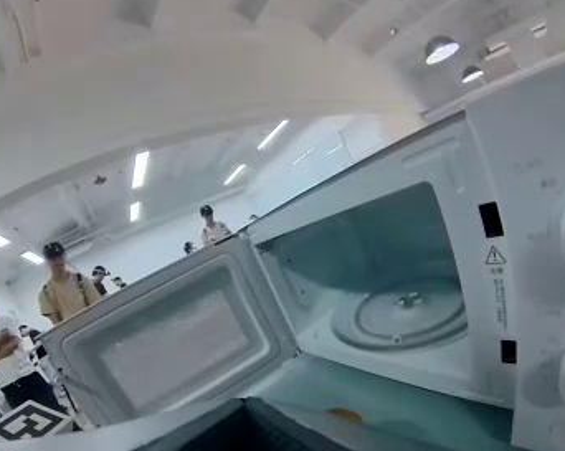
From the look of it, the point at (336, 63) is 4.07 meters from the camera.
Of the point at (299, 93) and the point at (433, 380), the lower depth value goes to the point at (433, 380).
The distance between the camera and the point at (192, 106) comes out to 2.34 meters.
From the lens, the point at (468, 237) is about 0.16 meters away.
